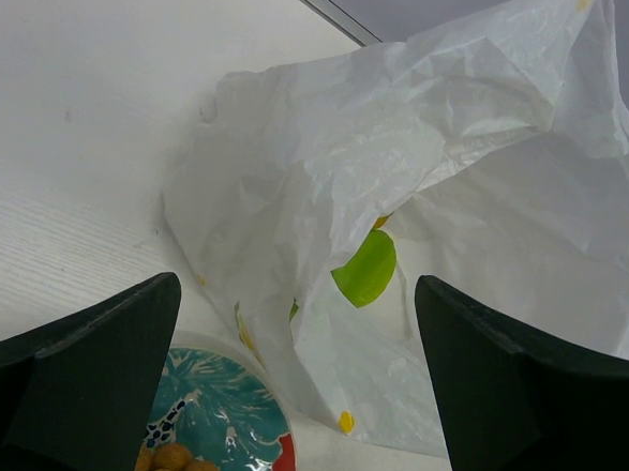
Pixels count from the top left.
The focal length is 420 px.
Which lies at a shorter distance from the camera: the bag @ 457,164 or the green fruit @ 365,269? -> The bag.
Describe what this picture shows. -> A gripper's two black fingers reach toward a crumpled white plastic bag with a bright green object visible in its opening, beside a teal patterned dish holding brown round items on a pale surface.
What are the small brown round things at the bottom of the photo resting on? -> A teal patterned plate or bowl.
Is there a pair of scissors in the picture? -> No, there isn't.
